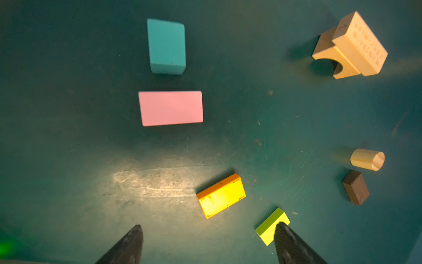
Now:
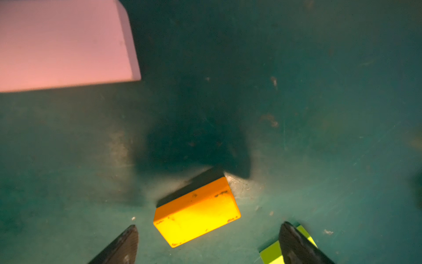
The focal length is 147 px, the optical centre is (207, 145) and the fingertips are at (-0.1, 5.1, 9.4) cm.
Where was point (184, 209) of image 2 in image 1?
[216, 191]
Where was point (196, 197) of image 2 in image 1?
[222, 184]
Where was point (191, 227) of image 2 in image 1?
[219, 203]
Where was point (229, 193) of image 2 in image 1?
[240, 181]
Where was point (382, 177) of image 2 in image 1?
[317, 175]
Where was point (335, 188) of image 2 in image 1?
[293, 182]
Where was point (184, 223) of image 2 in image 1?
[215, 200]
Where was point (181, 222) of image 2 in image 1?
[213, 199]
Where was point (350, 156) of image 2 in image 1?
[299, 162]
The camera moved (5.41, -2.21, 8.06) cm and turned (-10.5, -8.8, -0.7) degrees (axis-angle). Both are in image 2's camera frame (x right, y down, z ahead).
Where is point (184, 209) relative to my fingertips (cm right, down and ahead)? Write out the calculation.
In image 1: (216, 191)
Lens distortion: small
Without the rotation = (216, 191) rotated by (10.5, 8.8, 0.7) degrees = (238, 164)
Shift in x = 238 − 184 = 54 px
Pixels from centre = 238 − 207 = 31 px
Depth = (focal length × move right − pixels from centre × move ahead) ÷ shift = (147 × 5.41 − 31 × 8.06) ÷ 54 = (795.27 − 249.86) ÷ 54 = 545.41 ÷ 54 = 10.1 cm
Right of the camera ≈ -1.6 cm
Down from the camera ≈ 4.1 cm
From the fingertips = (right, down, depth) − fingertips = (-1.6, 4.1, 10.1) − (-0.1, 5.1, 9.4) = (-1.5, -1.0, 0.7) cm
Between the fingers? maybe
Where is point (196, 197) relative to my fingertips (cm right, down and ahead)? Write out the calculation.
In image 1: (222, 184)
Lens distortion: small
Without the rotation = (222, 184) rotated by (10.5, 8.8, 0.7) degrees = (244, 157)
Shift in x = 244 − 196 = 48 px
Pixels from centre = 244 − 207 = 37 px
Depth = (focal length × move right − pixels from centre × move ahead) ÷ shift = (147 × 5.41 − 37 × 8.06) ÷ 48 = (795.27 − 298.22) ÷ 48 = 497.05 ÷ 48 = 10.4 cm
Right of the camera ≈ -0.8 cm
Down from the camera ≈ 3.4 cm
From the fingertips = (right, down, depth) − fingertips = (-0.8, 3.4, 10.4) − (-0.1, 5.1, 9.4) = (-0.7, -1.7, 1.0) cm
Between the fingers? no
